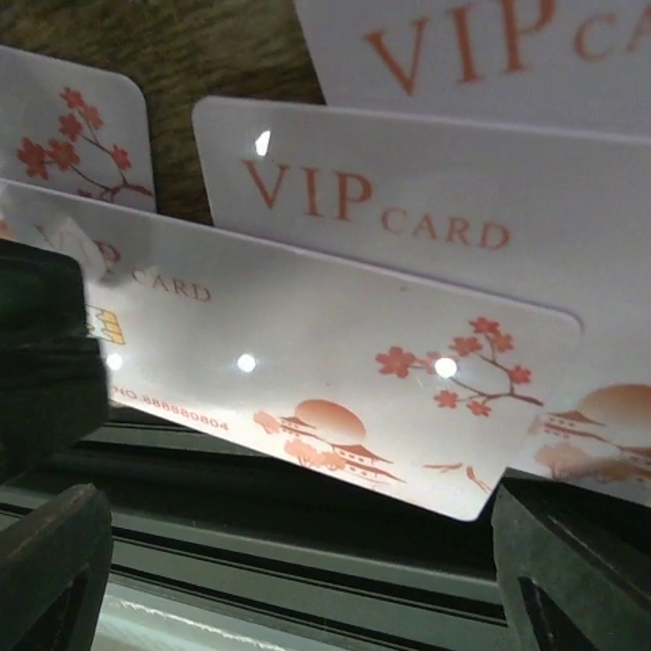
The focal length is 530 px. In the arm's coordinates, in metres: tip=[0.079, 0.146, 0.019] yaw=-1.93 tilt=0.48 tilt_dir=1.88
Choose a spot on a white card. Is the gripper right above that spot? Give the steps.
White card: pixel (616, 67)
Where the gripper would land: (321, 470)
Error right in the image ≈ 0.025 m
Error up in the image ≈ 0.076 m
Image right, in the arm's axes = (cos(yaw), sin(yaw)) = (cos(-1.93), sin(-1.93)) = (-0.352, -0.936)
Image up, in the arm's axes = (-sin(yaw), cos(yaw)) = (0.936, -0.352)
Move = error right * image right + error up * image up = 0.025 * (-0.352, -0.936) + 0.076 * (0.936, -0.352) = (0.062, -0.050) m
Target = tip + move = (0.079, 0.146) + (0.062, -0.050) = (0.141, 0.096) m
Distance to move = sqrt(0.062^2 + (-0.050)^2) = 0.080 m
Lined up (within 0.02 m)? 0.080 >= 0.02, so no
